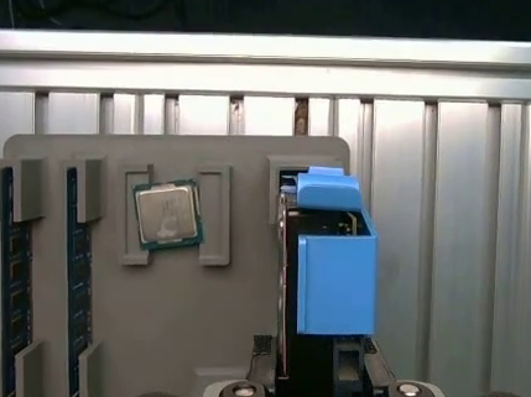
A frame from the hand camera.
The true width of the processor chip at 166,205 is 35mm.
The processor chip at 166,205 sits 281mm from the camera.
